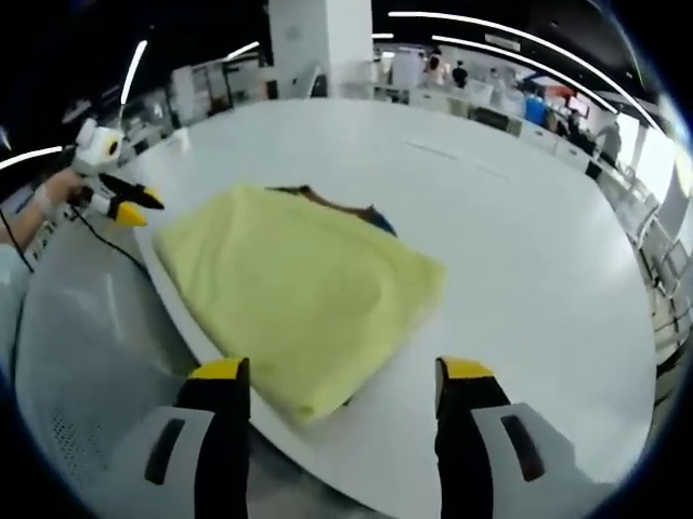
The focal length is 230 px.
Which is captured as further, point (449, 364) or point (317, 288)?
point (317, 288)

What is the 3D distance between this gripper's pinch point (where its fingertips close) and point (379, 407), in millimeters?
55

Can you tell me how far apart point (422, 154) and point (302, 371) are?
18.79 inches

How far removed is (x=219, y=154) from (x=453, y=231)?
63.7cm

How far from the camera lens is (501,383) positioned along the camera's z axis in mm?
137

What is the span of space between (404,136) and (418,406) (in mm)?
599

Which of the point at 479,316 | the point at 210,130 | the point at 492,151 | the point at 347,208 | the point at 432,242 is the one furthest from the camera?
the point at 210,130

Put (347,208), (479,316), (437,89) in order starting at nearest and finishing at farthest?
(479,316) < (347,208) < (437,89)

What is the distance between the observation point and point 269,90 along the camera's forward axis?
2744mm

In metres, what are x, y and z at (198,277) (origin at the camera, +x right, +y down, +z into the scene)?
(-0.167, 0.020, 0.229)

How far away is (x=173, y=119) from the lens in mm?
4002

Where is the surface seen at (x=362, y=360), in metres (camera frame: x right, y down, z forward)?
(0.014, 0.073, 0.155)

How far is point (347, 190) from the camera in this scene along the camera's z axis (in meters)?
0.340

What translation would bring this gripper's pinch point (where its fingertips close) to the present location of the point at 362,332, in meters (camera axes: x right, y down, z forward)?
(0.004, 0.003, 0.050)

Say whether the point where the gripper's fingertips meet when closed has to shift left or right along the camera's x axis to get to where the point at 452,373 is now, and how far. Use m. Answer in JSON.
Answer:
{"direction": "right", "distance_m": 0.036}

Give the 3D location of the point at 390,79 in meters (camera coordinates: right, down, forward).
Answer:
(0.534, -2.026, 1.947)

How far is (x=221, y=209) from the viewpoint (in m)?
0.320

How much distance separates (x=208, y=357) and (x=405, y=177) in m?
0.378

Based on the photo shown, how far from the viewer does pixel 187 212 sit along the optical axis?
339 millimetres

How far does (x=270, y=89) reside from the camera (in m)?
2.719

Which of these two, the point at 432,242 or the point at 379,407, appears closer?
the point at 379,407

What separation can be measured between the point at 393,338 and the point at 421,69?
279.0 centimetres

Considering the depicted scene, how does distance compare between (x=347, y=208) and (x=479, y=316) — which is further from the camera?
(x=347, y=208)

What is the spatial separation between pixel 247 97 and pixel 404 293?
699.6cm

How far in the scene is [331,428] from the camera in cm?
13.1

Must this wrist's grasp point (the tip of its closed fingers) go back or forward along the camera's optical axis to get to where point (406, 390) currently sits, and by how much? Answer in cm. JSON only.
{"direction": "forward", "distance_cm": 2.0}

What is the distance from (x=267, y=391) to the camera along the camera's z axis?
14.5cm
